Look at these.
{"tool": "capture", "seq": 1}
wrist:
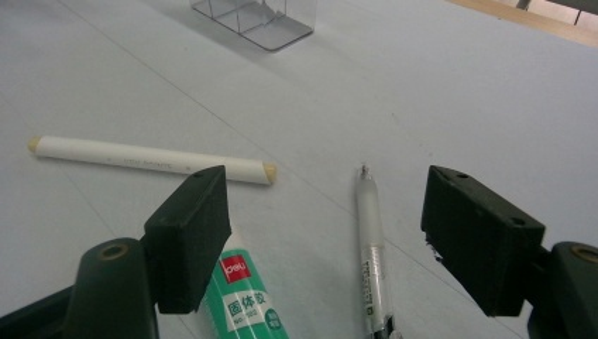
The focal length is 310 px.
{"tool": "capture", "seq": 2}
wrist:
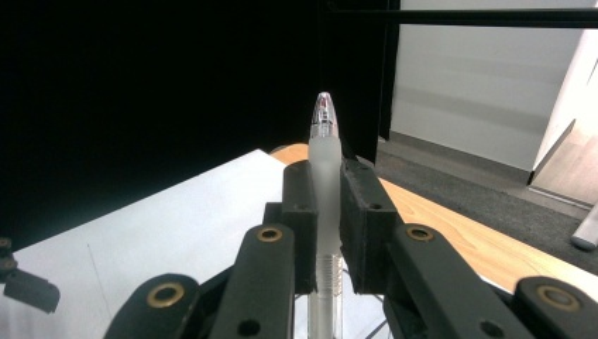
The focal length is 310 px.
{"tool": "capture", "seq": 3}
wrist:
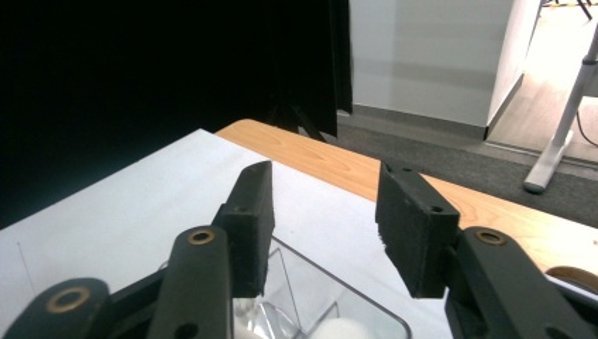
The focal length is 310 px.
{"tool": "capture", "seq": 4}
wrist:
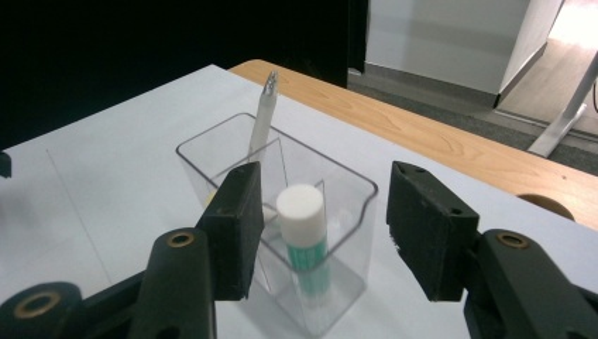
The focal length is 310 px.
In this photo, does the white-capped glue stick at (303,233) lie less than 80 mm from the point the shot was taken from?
nope
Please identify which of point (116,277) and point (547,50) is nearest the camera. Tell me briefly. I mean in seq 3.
The nearer one is point (116,277).
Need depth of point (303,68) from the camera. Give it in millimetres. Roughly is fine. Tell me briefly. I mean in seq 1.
Depth: 251 mm.
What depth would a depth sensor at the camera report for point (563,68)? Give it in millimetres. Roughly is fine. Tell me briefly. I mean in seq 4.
It's roughly 1684 mm from the lens.
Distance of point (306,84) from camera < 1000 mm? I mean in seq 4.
yep
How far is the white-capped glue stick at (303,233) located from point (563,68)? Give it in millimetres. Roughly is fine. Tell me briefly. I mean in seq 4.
They're about 2182 mm apart.
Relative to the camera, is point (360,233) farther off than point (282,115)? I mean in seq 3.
nope
